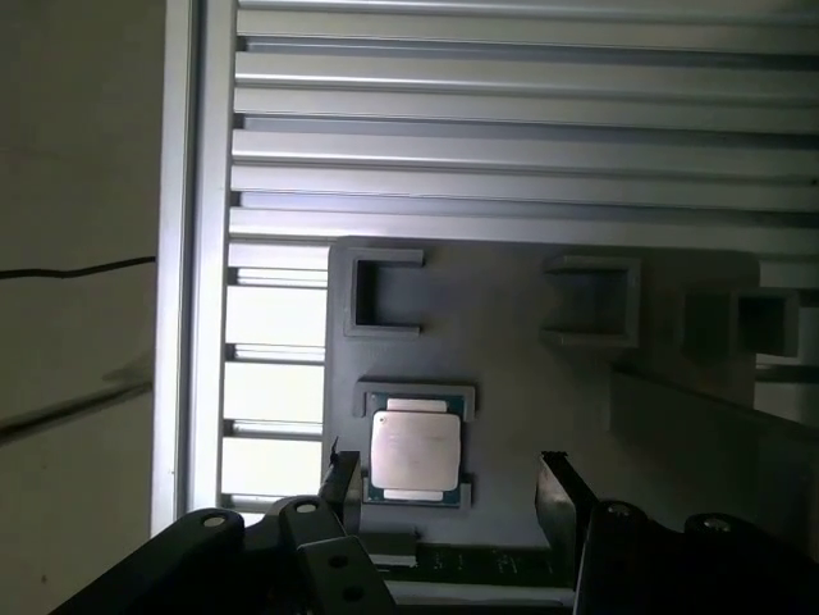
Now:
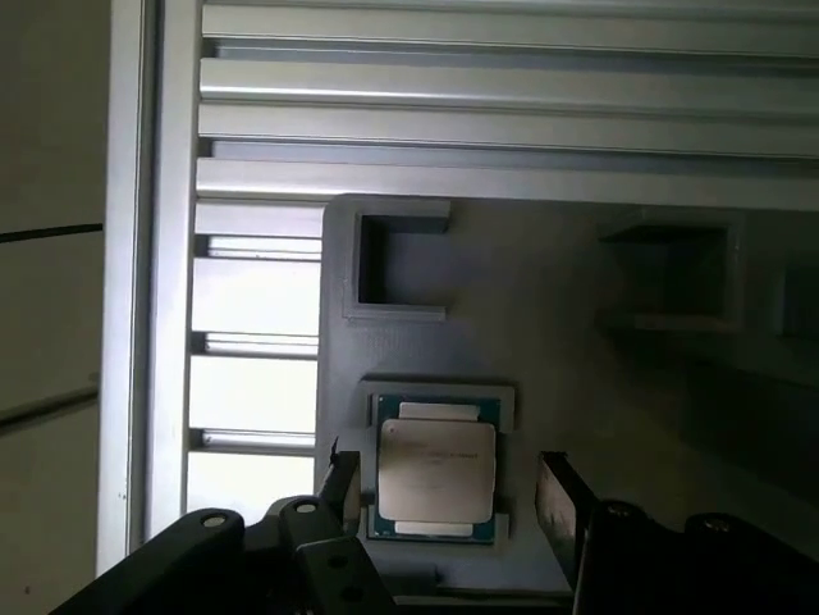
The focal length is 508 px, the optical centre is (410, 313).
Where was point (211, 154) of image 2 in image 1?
[241, 204]
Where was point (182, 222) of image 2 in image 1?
[218, 257]
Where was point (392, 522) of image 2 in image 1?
[381, 489]
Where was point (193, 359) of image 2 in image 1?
[227, 364]
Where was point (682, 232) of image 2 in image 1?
[599, 270]
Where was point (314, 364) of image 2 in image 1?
[321, 369]
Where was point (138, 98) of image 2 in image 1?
[184, 160]
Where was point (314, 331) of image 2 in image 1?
[321, 343]
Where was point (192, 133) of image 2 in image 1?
[226, 188]
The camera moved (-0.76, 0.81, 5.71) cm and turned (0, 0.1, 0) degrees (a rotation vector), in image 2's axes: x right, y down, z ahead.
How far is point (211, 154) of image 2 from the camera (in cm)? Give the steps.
Same point in image 1: (241, 204)
Lens distortion: small
Corrected for the turn = (241, 204) rotated by (0, -0.1, 0) degrees = (240, 204)
Shift in y = 204 − 154 = 50 px
Pixels from centre = 204 − 313 = -109 px
Depth = (focal length × move down − pixels from centre × move ahead) / shift = (508 × 0.81 − (-109) × 5.71) / 50 = (411.48 − (-622.39)) / 50 = 1033.87 / 50 = 20.7 cm
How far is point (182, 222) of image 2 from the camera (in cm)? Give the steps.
Same point in image 1: (218, 257)
Lens distortion: small
Corrected for the turn = (218, 257) rotated by (0, -0.1, 0) degrees = (217, 257)
Shift in x = 217 − 182 = 35 px
Pixels from centre = 217 − 410 = -193 px
Depth = (focal length × move right − pixels from centre × move ahead) / shift = (508 × (-0.76) − (-193) × 5.71) / 35 = (-386.08 − (-1102.03)) / 35 = 715.95 / 35 = 20.5 cm
